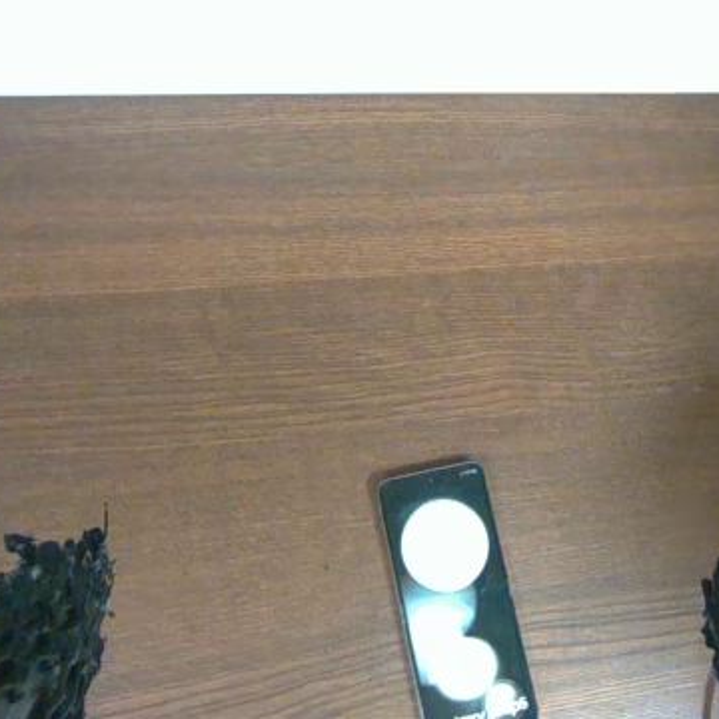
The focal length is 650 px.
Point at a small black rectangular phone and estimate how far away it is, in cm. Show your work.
Pixel: (434, 500)
Edge pixels: (402, 610), (507, 588)
Apparent size = sqrt((507 - 402)^2 + (610 - 588)^2) = 107 px
Physical size: about 6.9 cm
Distance = focal length * physical size / apparent size = 650 * 6.9 / 107 = 41.9 cm
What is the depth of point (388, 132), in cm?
49.1
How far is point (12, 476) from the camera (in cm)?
38.7
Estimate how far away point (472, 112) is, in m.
0.508
